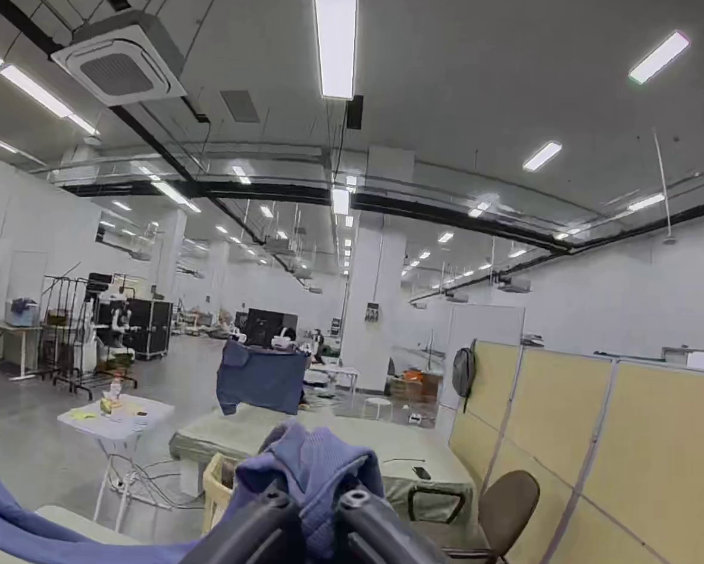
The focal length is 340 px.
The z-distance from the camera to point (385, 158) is 6749 millimetres.
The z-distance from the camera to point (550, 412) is 1678 millimetres.
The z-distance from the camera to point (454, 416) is 3156 millimetres.
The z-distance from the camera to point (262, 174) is 6276 millimetres.
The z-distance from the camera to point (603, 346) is 5216 millimetres.
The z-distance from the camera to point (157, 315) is 6055 millimetres.
